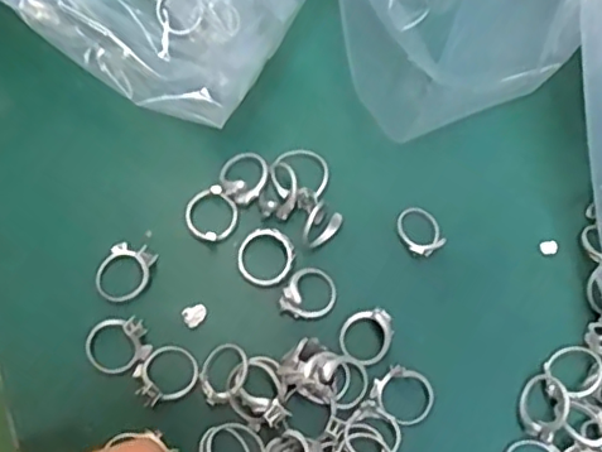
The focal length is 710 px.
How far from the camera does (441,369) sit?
0.281m

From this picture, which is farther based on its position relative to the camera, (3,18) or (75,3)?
(3,18)

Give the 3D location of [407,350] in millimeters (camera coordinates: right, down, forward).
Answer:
(43, 50, 284)

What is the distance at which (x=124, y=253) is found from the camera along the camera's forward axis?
10.84 inches

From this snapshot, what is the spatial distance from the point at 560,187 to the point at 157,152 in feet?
0.549

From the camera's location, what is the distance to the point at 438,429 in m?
0.273

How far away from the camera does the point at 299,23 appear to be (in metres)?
0.300

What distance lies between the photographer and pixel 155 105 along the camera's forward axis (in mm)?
262

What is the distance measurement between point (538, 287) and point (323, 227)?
90 millimetres

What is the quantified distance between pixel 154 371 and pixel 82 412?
3.0 cm

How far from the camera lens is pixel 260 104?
297mm

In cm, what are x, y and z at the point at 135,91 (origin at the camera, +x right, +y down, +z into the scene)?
(-6.2, -5.0, 26.3)

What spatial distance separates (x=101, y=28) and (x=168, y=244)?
86mm

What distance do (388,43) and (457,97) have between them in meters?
0.035

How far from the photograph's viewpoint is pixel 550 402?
0.889 ft

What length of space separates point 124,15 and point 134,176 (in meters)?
0.062

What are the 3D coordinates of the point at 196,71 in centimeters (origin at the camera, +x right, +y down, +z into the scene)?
(-4.0, -5.9, 26.8)

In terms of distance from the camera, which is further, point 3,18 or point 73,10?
point 3,18

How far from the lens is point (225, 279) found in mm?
279

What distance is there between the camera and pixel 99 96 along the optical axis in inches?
11.51
